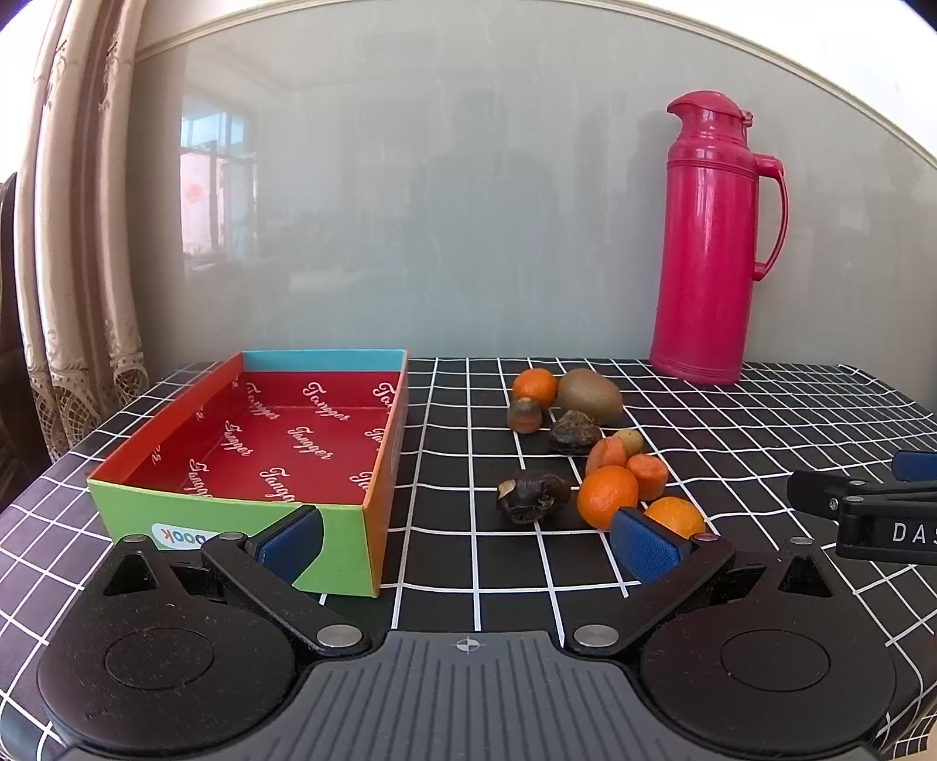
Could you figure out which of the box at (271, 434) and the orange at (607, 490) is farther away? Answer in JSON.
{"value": "box"}

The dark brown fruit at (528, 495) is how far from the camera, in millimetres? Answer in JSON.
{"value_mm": 247}

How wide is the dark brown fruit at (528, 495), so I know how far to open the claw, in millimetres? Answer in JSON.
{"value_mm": 41}

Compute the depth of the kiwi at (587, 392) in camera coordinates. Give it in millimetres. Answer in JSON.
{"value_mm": 374}

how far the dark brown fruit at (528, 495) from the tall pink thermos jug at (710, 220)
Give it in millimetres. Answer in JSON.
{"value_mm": 421}

